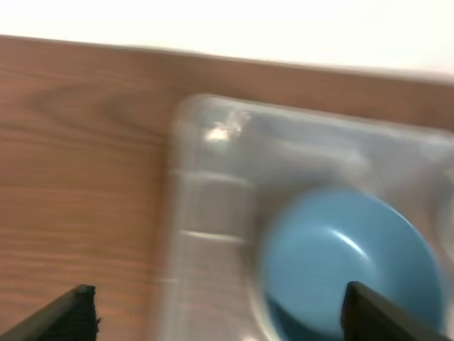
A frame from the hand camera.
Prompt: In this image, is the light blue cup less than 530 mm from the tips of the fingers? Write 1 for yes and 0 for no.
Response: 1

